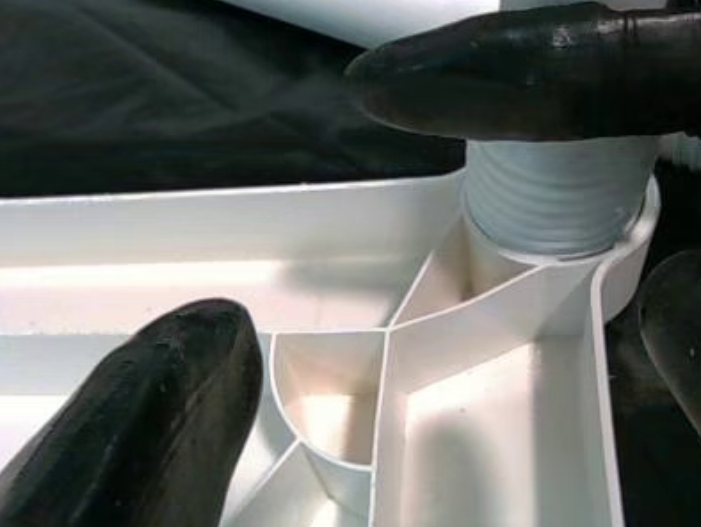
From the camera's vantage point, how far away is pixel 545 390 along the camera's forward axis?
0.593 feet

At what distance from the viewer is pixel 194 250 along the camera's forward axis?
0.746 feet

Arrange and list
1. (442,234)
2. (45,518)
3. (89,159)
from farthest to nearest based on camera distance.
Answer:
1. (89,159)
2. (442,234)
3. (45,518)

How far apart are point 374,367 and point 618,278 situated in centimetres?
6.7

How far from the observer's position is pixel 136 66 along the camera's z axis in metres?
0.284

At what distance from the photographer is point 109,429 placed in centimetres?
6.7

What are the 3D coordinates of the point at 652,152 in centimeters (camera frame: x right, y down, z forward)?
(7.0, -2.6, 16.0)

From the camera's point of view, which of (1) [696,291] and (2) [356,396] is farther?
(2) [356,396]

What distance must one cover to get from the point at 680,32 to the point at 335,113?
0.150 metres

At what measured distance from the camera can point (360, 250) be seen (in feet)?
0.717

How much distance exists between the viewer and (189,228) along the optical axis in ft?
0.723

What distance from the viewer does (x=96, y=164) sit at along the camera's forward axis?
0.255 meters

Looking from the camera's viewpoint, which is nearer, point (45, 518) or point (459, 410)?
point (45, 518)

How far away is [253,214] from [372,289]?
0.137 ft

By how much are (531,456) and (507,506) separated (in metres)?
0.013

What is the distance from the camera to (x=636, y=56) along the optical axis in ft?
0.410

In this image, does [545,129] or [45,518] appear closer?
[45,518]

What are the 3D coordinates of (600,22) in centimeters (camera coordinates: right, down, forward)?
(4.5, -4.3, 12.4)

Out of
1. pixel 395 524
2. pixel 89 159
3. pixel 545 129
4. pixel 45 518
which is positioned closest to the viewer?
pixel 45 518

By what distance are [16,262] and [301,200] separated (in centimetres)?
10.1

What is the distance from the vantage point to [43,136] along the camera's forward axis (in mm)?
267

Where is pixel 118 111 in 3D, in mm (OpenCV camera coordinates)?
(-86, -57, 268)
